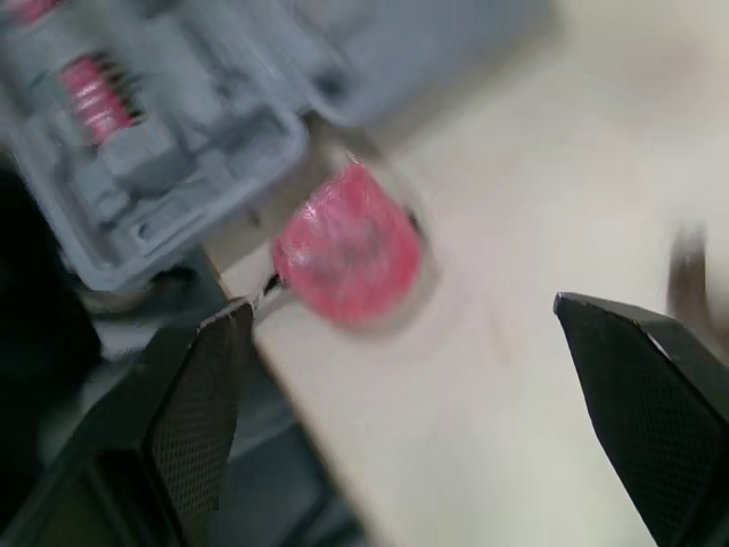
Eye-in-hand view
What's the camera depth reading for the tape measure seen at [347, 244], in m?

It's 0.189 m away.

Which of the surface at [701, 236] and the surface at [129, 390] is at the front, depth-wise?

Should be the surface at [129, 390].

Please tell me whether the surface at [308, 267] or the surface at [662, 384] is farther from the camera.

That's the surface at [308, 267].

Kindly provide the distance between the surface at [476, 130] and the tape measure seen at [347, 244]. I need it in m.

Estimated: 0.080 m.

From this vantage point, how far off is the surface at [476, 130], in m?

Maybe 0.203 m.

